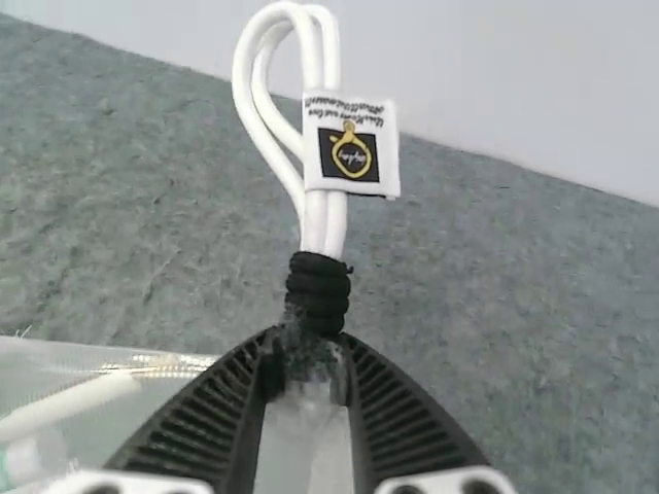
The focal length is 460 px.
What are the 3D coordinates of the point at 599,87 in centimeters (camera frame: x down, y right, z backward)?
(-14.3, 23.3, -41.7)

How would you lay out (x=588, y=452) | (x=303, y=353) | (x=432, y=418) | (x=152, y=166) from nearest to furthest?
(x=432, y=418), (x=303, y=353), (x=588, y=452), (x=152, y=166)

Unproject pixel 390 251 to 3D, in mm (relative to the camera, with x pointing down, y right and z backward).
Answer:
(3, 41, -373)

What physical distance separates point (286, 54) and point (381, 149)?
1.188 ft

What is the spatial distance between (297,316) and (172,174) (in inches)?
11.36

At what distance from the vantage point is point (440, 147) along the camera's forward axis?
1.570 feet

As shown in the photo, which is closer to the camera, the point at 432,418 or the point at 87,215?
the point at 432,418

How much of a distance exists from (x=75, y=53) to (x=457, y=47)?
1.199 feet

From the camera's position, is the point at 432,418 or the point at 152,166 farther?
the point at 152,166

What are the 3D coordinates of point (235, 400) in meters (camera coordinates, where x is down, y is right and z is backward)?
(0.033, -0.022, -0.099)

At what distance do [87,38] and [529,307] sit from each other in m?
0.49

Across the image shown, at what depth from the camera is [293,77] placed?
46.5 centimetres

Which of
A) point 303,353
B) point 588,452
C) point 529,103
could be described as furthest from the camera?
point 529,103

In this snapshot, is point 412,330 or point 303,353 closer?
point 303,353

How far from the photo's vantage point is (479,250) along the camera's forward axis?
0.40 m

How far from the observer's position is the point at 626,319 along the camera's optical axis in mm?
379

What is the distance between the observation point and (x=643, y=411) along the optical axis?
325 millimetres

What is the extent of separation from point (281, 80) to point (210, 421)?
43.0 centimetres

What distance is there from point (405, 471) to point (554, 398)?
0.914 ft

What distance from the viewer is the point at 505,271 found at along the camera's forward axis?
38.5cm

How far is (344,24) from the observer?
16.48 inches

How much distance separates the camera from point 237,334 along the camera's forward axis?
0.29 metres

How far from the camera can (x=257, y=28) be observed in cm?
14.3
